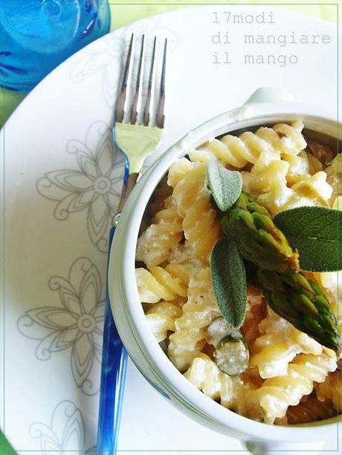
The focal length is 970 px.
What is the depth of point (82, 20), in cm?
48.6
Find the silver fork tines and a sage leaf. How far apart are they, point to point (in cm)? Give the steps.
Silver fork tines: at (138, 88), depth ≈ 45.3 cm
Sage leaf: at (229, 281), depth ≈ 35.2 cm
Gap in the image plane ≈ 9.2 cm
Depth gap = 45.3 - 35.2 = 10.1 cm
Total distance = √(gap in the image plane² + depth gap²) = √(9.2² + 10.1²) = 13.7 cm
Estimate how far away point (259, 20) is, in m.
0.46
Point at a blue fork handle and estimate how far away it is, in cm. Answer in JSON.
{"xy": [110, 381], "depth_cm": 41.7}
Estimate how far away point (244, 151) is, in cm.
37.4
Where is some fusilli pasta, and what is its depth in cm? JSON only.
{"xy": [254, 145], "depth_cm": 37.6}
